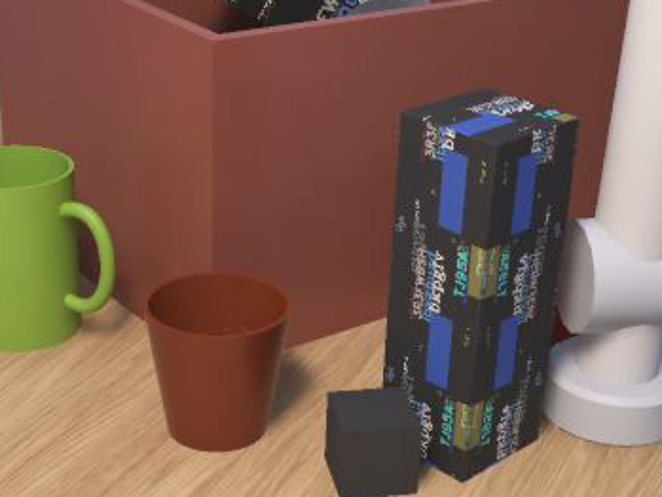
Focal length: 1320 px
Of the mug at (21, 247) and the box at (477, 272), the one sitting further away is the mug.
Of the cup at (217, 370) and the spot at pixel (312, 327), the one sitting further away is the spot at pixel (312, 327).
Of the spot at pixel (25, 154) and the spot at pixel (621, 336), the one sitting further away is the spot at pixel (25, 154).
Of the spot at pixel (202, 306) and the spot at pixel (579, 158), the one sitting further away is the spot at pixel (579, 158).
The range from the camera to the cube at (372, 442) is 72 centimetres.
